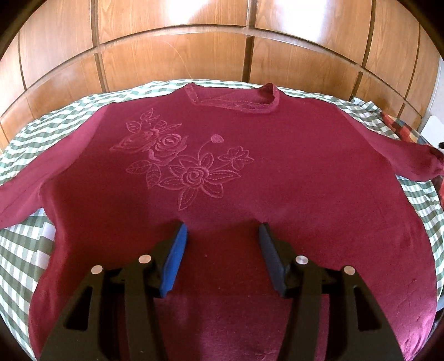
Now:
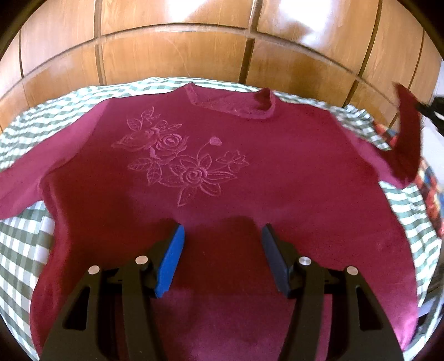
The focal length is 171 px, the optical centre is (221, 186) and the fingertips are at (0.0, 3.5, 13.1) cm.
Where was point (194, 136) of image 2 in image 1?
[194, 134]
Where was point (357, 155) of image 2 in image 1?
[367, 147]
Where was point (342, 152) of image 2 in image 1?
[350, 145]
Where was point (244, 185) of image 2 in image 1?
[248, 183]
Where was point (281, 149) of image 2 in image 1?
[287, 143]
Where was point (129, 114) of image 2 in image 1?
[128, 117]
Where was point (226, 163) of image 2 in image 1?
[229, 160]
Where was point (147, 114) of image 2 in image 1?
[146, 115]
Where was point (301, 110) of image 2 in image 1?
[306, 104]
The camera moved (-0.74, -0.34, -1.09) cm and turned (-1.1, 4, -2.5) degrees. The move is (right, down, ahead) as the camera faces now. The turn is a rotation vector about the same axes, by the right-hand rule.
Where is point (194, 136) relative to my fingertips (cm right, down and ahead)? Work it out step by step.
In image 1: (194, 134)
Lens distortion: small
Corrected for the turn = (194, 134) rotated by (1.1, -4, 2.5) degrees = (184, 128)
Parallax in x = 184 - 194 = -10 px
Pixels from centre = 184 - 221 = -37 px
Depth = (focal length * move right - pixels from centre * move ahead) / parallax = (171 * (-0.74) - (-37) * (-1.09)) / (-10) = (-126.54 - 40.33) / (-10) = -166.87 / (-10) = 16.7 cm
Right of the camera: about -2.7 cm
Down from the camera: about -5.1 cm
Offset = (right, down, depth) - fingertips = (-2.7, -5.1, 16.7) - (0.0, 3.5, 13.1) = (-2.7, -8.6, 3.6) cm
Would the fingertips close on that exact spot? no
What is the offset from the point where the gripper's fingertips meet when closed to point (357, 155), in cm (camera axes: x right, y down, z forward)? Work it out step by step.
In image 1: (367, 147)
Lens distortion: too large to triangulate
Estimated depth: about 19.4 cm
Right of the camera: about 20.5 cm
Down from the camera: about -4.7 cm
Offset = (right, down, depth) - fingertips = (20.5, -4.7, 19.4) - (0.0, 3.5, 13.1) = (20.5, -8.2, 6.3) cm
Would the fingertips close on that exact spot? no
